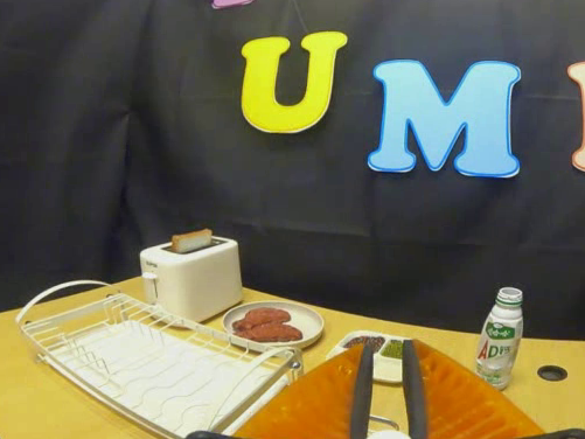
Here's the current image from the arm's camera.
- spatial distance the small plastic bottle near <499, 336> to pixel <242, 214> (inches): 29.3
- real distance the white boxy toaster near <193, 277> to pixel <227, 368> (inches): 9.4
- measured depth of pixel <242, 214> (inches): 40.8
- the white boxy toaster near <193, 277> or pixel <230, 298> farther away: pixel <230, 298>
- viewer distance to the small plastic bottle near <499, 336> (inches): 17.9
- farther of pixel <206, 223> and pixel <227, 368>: pixel <206, 223>
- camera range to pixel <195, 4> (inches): 41.0
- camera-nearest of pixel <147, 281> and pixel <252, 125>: pixel <147, 281>
